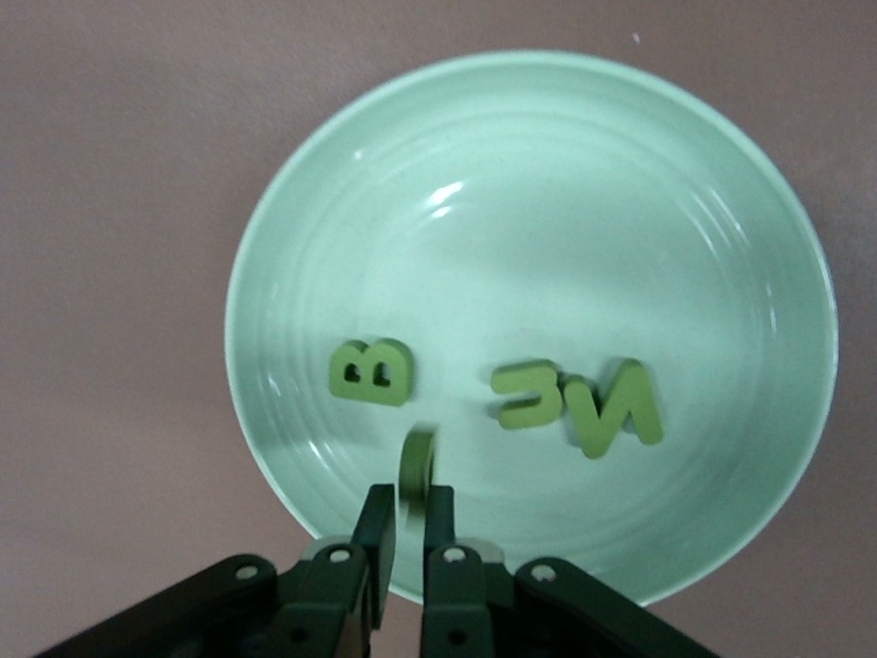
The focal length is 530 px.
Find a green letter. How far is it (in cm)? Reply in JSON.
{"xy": [418, 465], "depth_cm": 15.2}
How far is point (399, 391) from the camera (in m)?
0.201
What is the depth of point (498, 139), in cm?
17.5
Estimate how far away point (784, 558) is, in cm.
20.8
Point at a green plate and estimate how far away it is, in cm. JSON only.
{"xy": [343, 151], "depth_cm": 17.1}
